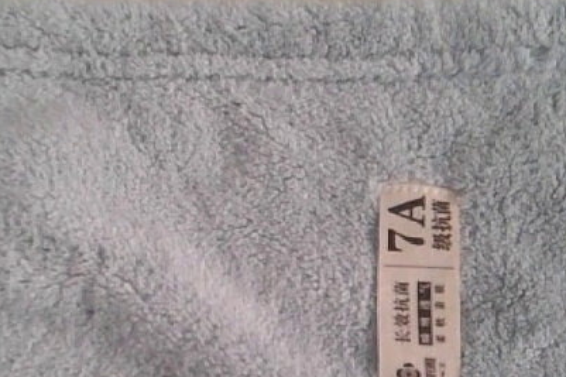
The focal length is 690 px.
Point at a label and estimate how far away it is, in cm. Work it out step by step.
Location: (419, 297)
Edge pixels: (377, 295), (459, 294)
Span in pixels = sqrt((459 - 377)^2 + (295 - 294)^2) = 82 px
True span ≈ 2.1 cm
Depth = focal length * true span / span in pixels = 690 * 2.1 / 82 = 17.7 cm
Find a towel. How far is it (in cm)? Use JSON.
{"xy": [81, 223], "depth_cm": 18.8}
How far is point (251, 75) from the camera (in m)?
0.195
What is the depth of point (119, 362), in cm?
18.0
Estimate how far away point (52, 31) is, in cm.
20.2
